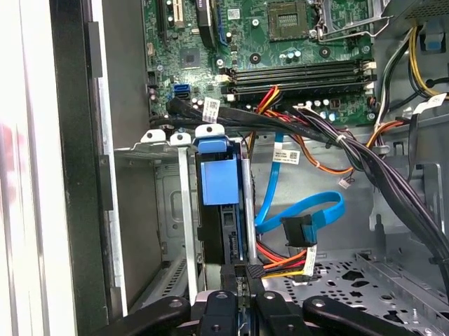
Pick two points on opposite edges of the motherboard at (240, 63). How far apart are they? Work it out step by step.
Real span: about 24.0 cm
Opposite edges: (146, 63), (374, 63)
Span in pixels = 374 - 146 = 228 px
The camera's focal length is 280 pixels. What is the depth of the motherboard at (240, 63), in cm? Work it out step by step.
Depth = focal length * real span / span in pixels = 280 * 24.0 / 228 = 29.5 cm
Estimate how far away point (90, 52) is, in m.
0.156
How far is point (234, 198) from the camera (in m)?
0.166
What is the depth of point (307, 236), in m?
0.182
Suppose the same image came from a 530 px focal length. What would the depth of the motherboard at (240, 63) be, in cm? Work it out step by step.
Depth = focal length * real span / span in pixels = 530 * 24.0 / 228 = 55.8 cm
